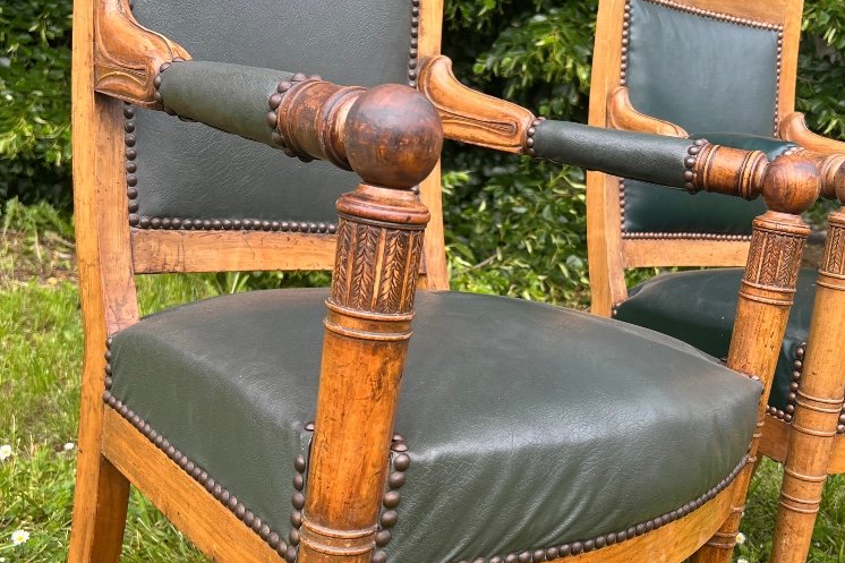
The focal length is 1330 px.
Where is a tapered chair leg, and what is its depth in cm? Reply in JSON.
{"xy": [822, 393], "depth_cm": 138.4}
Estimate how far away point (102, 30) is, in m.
1.151
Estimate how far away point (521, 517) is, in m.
0.981
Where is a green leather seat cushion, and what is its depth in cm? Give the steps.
Position in the image: (463, 420)
Endpoints: (110, 387), (747, 448)
Span in pixels = sqrt((747 - 110)**2 + (448 - 387)**2) = 640 px
True span ~ 49.4 cm
Depth = focal length * true span / span in pixels = 1330 * 49.4 / 640 = 102.7 cm
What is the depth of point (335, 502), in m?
0.892
